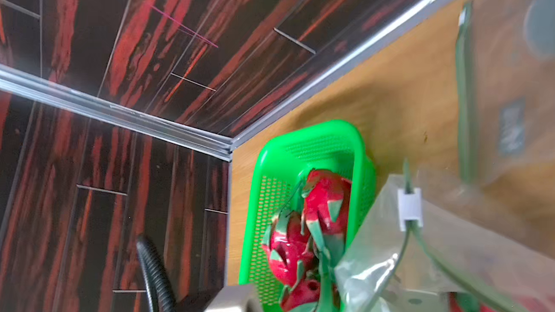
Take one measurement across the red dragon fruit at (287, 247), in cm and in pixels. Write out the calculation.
True span ≈ 12.0 cm
Edges: (275, 214), (300, 279)
Span in the image = √((300 - 275)² + (279 - 214)²) = 70 px
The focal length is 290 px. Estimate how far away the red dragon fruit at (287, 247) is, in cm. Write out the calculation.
Depth = focal length · true span / span in the image = 290 · 12.0 / 70 = 49.7 cm
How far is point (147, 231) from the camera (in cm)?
78.0
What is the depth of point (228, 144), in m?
0.948
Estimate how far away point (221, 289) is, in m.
0.166
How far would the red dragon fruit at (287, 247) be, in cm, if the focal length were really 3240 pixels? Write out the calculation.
Depth = focal length · true span / span in the image = 3240 · 12.0 / 70 = 555.4 cm
